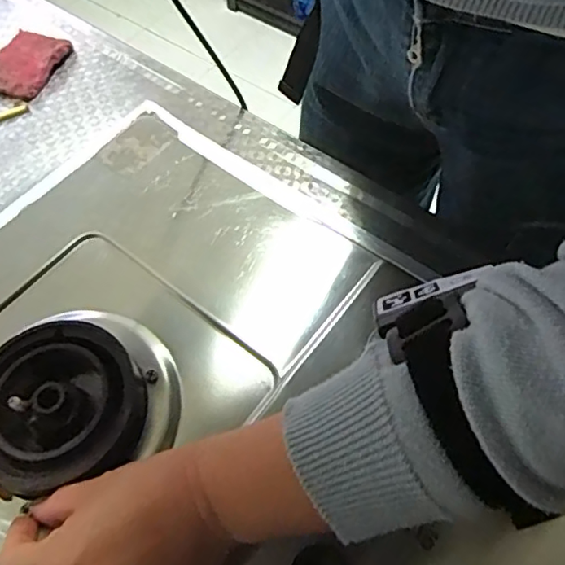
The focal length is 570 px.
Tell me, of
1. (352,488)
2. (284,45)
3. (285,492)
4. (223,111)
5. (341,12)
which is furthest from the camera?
(284,45)

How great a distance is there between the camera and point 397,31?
0.350 m

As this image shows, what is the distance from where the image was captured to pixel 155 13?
2017 millimetres

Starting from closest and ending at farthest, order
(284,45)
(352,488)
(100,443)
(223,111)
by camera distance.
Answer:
(352,488), (100,443), (223,111), (284,45)

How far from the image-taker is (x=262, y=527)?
27.3 centimetres

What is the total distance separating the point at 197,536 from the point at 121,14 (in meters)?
2.081

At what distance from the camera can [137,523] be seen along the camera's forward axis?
27.6 cm

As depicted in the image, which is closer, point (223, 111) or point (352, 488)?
point (352, 488)

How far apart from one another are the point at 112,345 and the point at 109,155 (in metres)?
0.184

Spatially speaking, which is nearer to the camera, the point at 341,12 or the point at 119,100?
the point at 341,12

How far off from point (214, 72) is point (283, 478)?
1635 millimetres

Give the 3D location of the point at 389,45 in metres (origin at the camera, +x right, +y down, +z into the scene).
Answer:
(0.072, -0.159, 0.371)

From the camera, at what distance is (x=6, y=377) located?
362mm

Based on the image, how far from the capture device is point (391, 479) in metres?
0.224

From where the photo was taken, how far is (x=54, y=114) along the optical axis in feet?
1.723

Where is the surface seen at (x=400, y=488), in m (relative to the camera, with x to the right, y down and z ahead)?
(0.045, 0.077, 0.223)

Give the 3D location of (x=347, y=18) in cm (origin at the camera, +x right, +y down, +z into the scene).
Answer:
(5.2, -21.4, 44.6)

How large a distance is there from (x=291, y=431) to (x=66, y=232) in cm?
27.9

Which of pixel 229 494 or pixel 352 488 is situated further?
pixel 229 494

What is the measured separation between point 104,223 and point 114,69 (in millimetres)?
196

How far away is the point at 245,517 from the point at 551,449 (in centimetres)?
14.5

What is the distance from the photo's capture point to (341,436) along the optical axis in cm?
23.3

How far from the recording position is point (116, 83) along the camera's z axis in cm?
54.4
